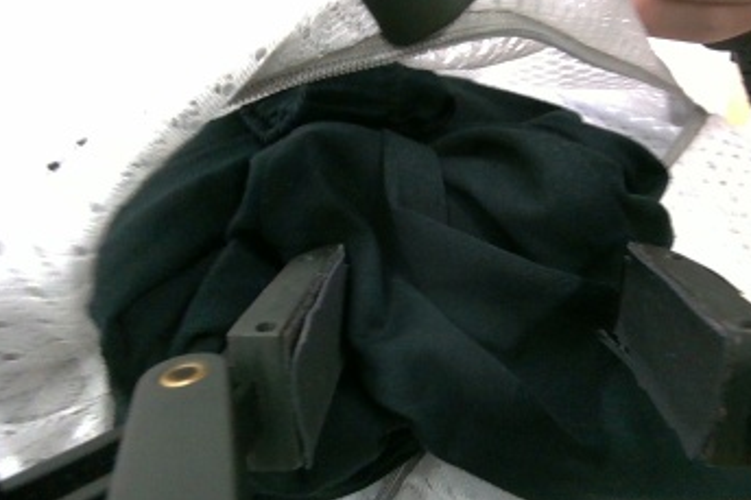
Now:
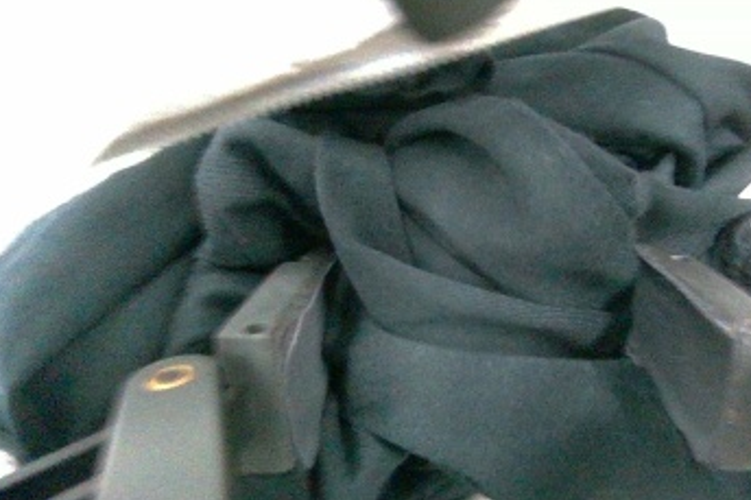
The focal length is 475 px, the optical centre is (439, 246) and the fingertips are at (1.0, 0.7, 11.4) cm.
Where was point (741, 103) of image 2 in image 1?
[627, 164]
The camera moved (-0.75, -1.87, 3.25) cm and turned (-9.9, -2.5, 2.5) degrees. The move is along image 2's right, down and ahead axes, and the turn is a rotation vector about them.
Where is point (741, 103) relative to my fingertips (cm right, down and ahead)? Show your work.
Same point in image 1: (627, 164)
Lens distortion: small
With the camera's turn undone = (627, 164) rotated by (9.9, 2.5, -2.5) degrees = (655, 64)
Parallax in x = 655 − 741 = -86 px
Pixels from centre = 655 − 439 = 216 px
Depth = (focal length × move right − pixels from centre × move ahead) / parallax = (475 × (-0.75) − 216 × 3.25) / (-86) = (-356.25 − 702) / (-86) = -1058.25 / (-86) = 12.3 cm
Right of the camera = (x − centre x) × depth / focal length = (741 − 439) × 12.3 / 475 = 7.8 cm
Down from the camera = (y − centre y) × depth / focal length = (103 − 246) × 12.3 / 475 = -3.7 cm
Offset = (right, down, depth) − fingertips = (7.8, -3.7, 12.3) − (1.0, 0.7, 11.4) = (6.8, -4.4, 0.9) cm
Is that point where the fingertips would close? no
